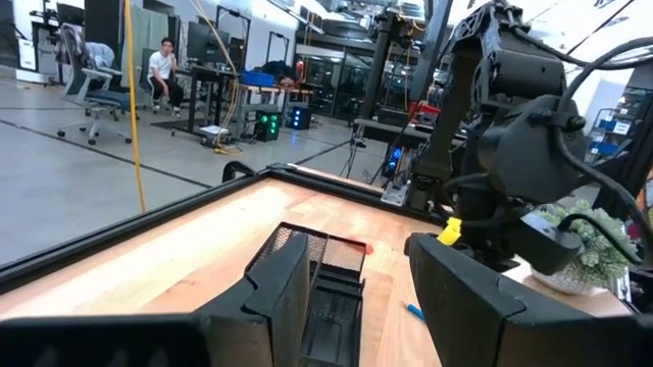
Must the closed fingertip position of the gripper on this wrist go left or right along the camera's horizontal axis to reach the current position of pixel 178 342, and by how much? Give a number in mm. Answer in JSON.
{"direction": "left", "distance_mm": 27}

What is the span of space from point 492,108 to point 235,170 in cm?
58.3

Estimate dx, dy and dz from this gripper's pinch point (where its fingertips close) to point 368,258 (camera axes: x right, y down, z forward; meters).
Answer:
(0.052, 0.094, 0.412)

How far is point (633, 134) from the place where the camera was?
593mm

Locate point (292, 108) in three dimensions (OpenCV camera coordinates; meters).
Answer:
(-0.575, -1.221, 5.159)

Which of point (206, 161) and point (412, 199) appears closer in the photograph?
point (412, 199)

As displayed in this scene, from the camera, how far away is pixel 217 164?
3.527 meters

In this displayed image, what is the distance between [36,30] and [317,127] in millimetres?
4191

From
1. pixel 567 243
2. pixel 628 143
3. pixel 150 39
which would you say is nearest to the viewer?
pixel 567 243

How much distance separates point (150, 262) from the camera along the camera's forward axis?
1.301 ft

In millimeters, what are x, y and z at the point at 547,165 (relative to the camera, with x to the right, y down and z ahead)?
(164, -16, 246)

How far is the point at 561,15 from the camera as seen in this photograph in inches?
156.30

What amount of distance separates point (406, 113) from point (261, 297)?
4.117 ft

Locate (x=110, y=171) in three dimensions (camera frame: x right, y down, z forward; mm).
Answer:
(-1867, -128, 2798)

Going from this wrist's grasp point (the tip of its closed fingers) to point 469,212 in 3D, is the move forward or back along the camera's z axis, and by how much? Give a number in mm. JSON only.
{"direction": "forward", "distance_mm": 220}

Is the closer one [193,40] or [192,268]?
[192,268]

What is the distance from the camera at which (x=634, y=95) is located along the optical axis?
416.7 cm

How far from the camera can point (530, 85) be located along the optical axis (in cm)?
30.5

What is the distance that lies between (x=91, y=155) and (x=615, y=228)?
3724mm

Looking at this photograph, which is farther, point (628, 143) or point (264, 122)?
point (264, 122)

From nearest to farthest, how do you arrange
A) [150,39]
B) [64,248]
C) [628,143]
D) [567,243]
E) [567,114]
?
1. [567,114]
2. [567,243]
3. [64,248]
4. [628,143]
5. [150,39]

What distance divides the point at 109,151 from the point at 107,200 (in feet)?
4.150

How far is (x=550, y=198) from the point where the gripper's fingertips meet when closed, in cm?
20.8

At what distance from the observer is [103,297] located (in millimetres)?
327

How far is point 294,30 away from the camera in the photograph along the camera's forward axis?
5061 millimetres

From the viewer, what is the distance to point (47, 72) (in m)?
4.771

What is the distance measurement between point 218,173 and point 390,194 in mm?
2760
